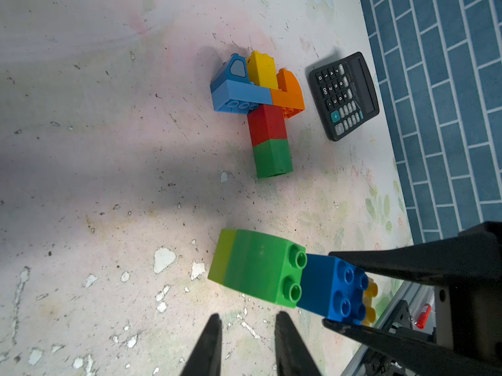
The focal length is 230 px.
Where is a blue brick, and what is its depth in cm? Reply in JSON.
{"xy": [458, 54], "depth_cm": 51.8}
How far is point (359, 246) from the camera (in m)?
0.417
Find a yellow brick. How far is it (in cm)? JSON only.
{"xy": [262, 73], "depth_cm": 26.8}
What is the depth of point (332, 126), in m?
0.390
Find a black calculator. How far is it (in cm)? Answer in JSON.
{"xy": [342, 86], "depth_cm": 40.9}
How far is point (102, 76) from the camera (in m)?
0.192
